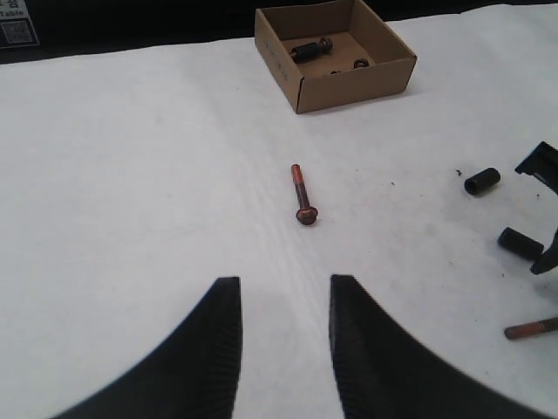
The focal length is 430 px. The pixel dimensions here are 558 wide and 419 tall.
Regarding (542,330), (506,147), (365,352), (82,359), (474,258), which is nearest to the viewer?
(365,352)

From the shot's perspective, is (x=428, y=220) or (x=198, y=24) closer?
(x=428, y=220)

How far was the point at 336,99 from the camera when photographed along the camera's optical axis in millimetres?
500

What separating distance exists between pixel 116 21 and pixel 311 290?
0.42 m

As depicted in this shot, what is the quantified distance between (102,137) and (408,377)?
0.43 m

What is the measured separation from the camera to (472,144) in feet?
1.61

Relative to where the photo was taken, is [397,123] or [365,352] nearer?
[365,352]

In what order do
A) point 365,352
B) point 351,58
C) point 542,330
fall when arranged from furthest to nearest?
point 351,58 > point 542,330 > point 365,352

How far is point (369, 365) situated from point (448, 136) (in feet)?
1.52

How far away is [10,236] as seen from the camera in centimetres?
35.9

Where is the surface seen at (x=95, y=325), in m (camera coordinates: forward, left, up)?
(0.318, 0.135, -0.098)

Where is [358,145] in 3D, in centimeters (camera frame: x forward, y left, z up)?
(47.2, -8.7, 5.0)

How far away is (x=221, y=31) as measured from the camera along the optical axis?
23.85 inches

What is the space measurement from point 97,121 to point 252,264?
0.24m

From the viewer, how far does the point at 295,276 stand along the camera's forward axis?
359mm

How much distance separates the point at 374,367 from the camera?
7.4 centimetres

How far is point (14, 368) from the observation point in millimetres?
294

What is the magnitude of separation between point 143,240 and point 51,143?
0.16 meters

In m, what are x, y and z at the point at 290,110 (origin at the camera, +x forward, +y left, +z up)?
(0.499, -0.013, 0.093)

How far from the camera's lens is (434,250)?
0.39m

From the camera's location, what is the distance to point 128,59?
536 mm

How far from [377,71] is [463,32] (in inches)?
10.00

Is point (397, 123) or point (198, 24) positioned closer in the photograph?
point (397, 123)
